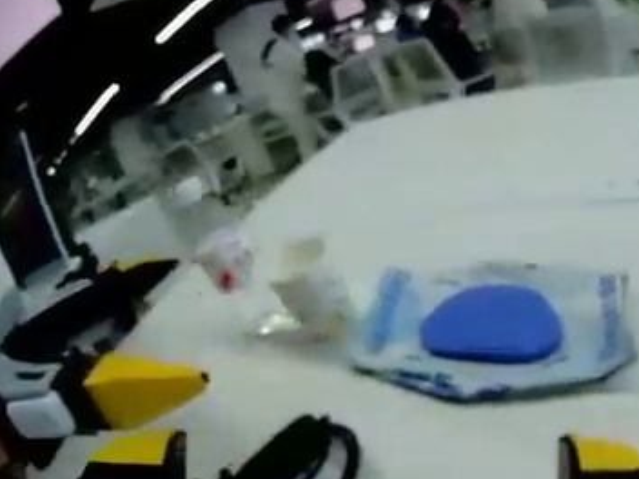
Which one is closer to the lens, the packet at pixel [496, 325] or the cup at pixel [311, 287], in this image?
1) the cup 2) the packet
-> 2
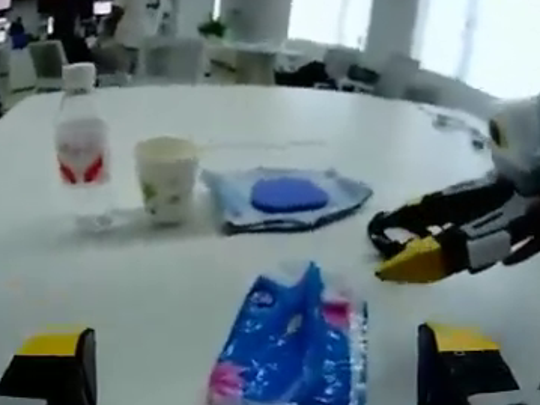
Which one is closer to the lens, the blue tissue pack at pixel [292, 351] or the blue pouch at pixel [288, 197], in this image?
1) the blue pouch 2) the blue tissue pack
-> 2
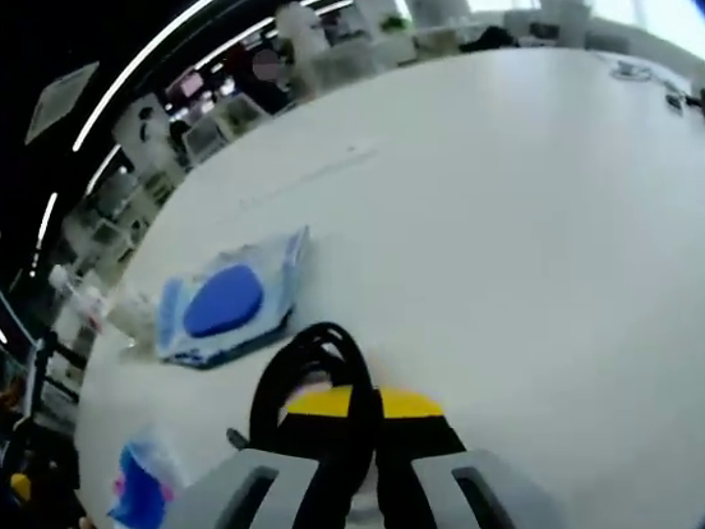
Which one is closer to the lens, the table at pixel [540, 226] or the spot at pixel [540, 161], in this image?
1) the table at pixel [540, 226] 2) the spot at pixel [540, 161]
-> 1
